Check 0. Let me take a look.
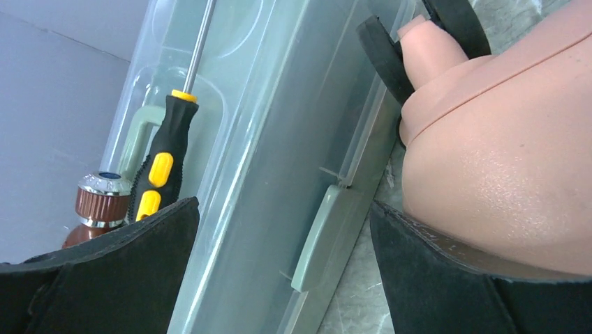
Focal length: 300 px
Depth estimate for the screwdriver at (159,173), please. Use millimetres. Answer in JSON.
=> {"result_mm": 194}
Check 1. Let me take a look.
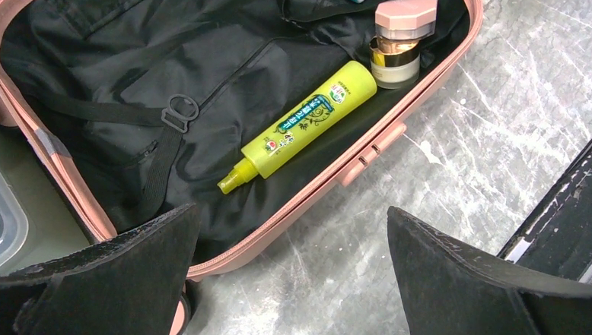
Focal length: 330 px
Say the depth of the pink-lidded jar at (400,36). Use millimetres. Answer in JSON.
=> {"result_mm": 355}
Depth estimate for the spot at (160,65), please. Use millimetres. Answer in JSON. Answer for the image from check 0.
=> {"result_mm": 243}
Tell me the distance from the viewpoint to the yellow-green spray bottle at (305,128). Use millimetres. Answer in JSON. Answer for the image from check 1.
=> {"result_mm": 360}
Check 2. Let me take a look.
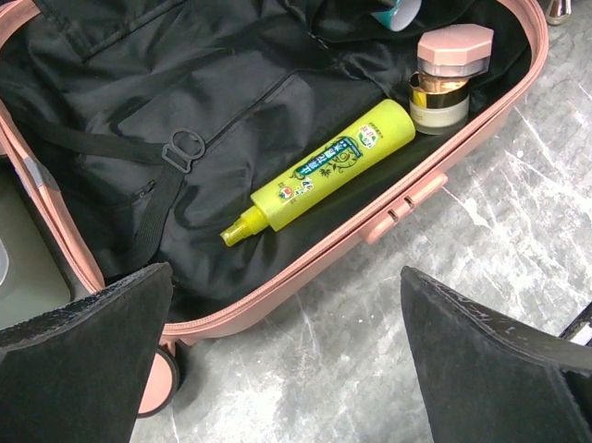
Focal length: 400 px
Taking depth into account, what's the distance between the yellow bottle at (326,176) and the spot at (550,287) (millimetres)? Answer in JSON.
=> {"result_mm": 221}
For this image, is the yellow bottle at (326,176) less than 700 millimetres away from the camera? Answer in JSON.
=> {"result": true}
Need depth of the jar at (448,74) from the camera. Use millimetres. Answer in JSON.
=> {"result_mm": 364}
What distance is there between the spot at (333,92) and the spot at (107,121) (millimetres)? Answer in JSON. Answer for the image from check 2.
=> {"result_mm": 249}
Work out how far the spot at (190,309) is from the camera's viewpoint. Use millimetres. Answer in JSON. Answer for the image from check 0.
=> {"result_mm": 200}
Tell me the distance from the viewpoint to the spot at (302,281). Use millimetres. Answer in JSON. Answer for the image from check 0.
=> {"result_mm": 235}
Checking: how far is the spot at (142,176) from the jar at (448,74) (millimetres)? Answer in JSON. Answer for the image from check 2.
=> {"result_mm": 316}
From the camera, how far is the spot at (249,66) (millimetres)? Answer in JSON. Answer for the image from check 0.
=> {"result_mm": 190}
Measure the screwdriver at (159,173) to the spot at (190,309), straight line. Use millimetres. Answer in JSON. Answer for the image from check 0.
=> {"result_mm": 93}
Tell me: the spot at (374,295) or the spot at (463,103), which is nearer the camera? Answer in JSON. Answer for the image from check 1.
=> {"result": "spot at (374,295)"}
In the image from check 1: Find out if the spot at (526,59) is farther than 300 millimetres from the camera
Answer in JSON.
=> {"result": true}
